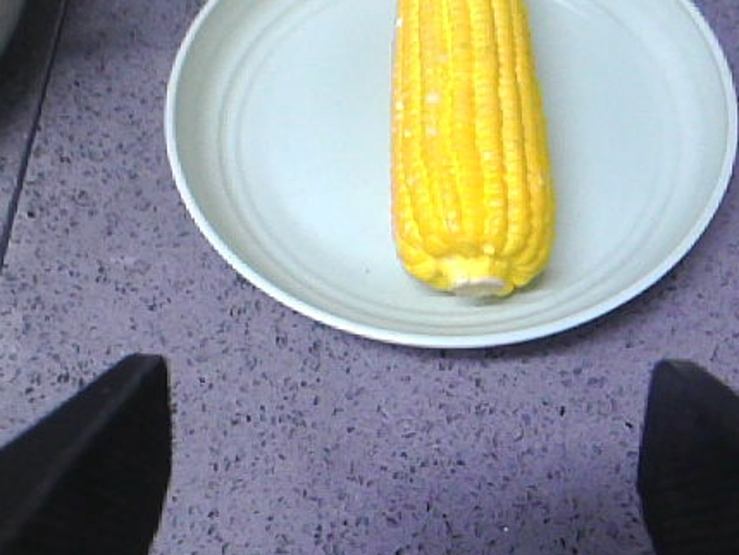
Question: Find the distance between the green plate at (279, 150) and the camera. I need it in centimetres. Round it. Answer in a sentence.
Answer: From the viewpoint of this photo, the green plate at (279, 150) is 31 cm away.

Question: Need depth of the spot at pixel (710, 43) from the camera. I need it in centimetres. Round it. Answer in a sentence.
Answer: In camera coordinates, the spot at pixel (710, 43) has a depth of 29 cm.

Question: Is the spot at pixel (533, 87) nearer to the camera than the spot at pixel (653, 23), or the other way round? Answer in a sentence.
Answer: Comparing how far the spot at pixel (653, 23) and the spot at pixel (533, 87) are from the camera, the nearer is the spot at pixel (533, 87).

Question: Estimate the distance from the camera to the spot at pixel (100, 511). I need it in centimetres. Round it. Answer in a sentence.
Answer: Measured from the camera, the spot at pixel (100, 511) is 10 cm away.

Question: I'd like to know the distance between the green plate at (279, 150) and the spot at pixel (100, 511). I need it in centimetres. Round it. Answer in a sentence.
Answer: Taking depth into account, the green plate at (279, 150) and the spot at pixel (100, 511) are 22 cm apart.

Question: Estimate how far from the lens the spot at pixel (255, 242) is. I need it in centimetres. Round it. Answer in a sentence.
Answer: The camera is separated from the spot at pixel (255, 242) by 28 cm.

Question: The spot at pixel (672, 326) is how far from the camera? I need it in centimetres. Round it. Tell me briefly.
Answer: The depth of the spot at pixel (672, 326) is 27 cm.

Question: What's the camera's distance to the spot at pixel (326, 409)? I need it in centimetres. Round it. Answer in a sentence.
Answer: The picture puts the spot at pixel (326, 409) at a depth of 27 cm.

